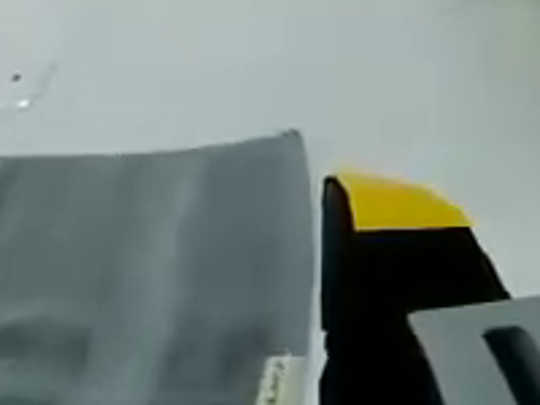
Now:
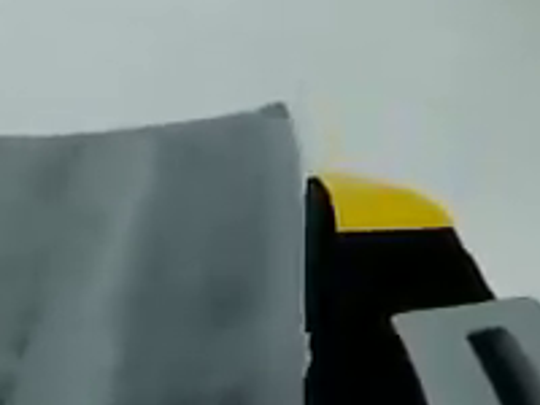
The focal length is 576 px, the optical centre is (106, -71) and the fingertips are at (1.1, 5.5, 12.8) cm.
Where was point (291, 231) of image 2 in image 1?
[303, 240]
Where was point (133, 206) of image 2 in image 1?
[177, 211]
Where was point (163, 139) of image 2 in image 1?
[199, 159]
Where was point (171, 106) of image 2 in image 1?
[206, 137]
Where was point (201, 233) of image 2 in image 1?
[229, 231]
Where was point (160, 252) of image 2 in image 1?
[194, 259]
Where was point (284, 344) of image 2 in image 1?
[298, 345]
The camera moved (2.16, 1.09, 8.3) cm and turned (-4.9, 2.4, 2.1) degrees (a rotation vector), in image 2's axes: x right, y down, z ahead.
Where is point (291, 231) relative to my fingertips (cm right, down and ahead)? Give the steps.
Match in image 1: (303, 240)
Lens distortion: too large to triangulate
Depth ~ 17.8 cm
Right of the camera ~ 6.6 cm
Down from the camera ~ 10.9 cm
From the fingertips = (right, down, depth) - fingertips = (6.6, 10.9, 17.8) - (1.1, 5.5, 12.8) = (5.5, 5.4, 5.0) cm
Would closing now pinch that exact spot? no
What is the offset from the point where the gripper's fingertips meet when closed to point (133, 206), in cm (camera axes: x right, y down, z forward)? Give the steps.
Match in image 1: (177, 211)
Lens distortion: too large to triangulate
Depth ~ 21.8 cm
Right of the camera ~ 1.1 cm
Down from the camera ~ 11.5 cm
From the fingertips = (right, down, depth) - fingertips = (1.1, 11.5, 21.8) - (1.1, 5.5, 12.8) = (0.0, 6.0, 9.0) cm
Would closing now pinch that exact spot? no
